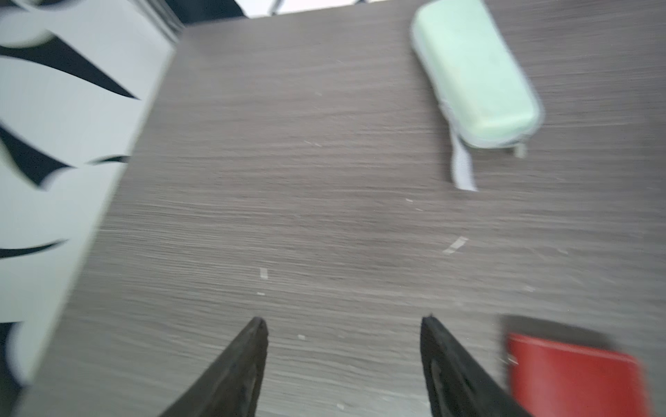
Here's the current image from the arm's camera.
**how much do we shift the wrist sideways to center the fingers on the mint case @ (476, 72)
Report lengths in inches. Round it.**
Right by 5 in.

**I'm trying to aim at the holder @ (576, 379) — tell me the sideways and up/down shift. Report lengths in inches. Round it.**
Right by 6 in; down by 3 in.

**Give the along-axis distance from the fingertip plane to the holder @ (576, 379). Report lengths in inches. Round it.**
1 in.

**Along the gripper's pointing direction, would the mint case @ (476, 72) lie beyond a 4 in advance? (Y/N)**
Y.

